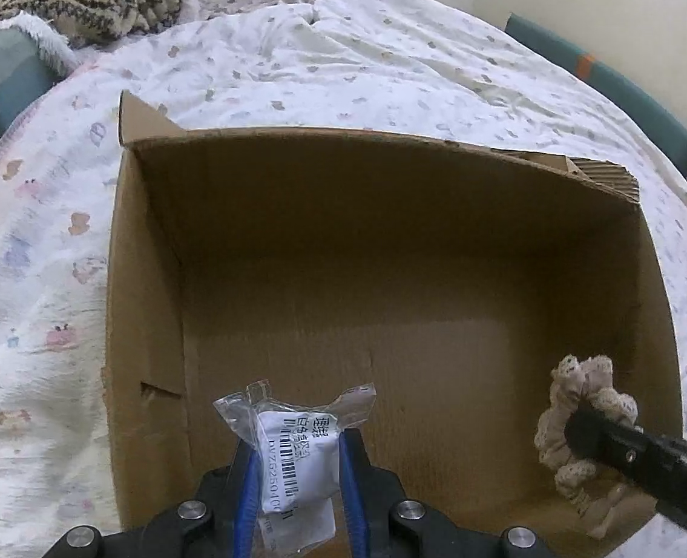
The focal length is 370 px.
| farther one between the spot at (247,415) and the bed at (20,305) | the bed at (20,305) |
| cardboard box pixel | (365,269) |
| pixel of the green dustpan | no green dustpan in view |
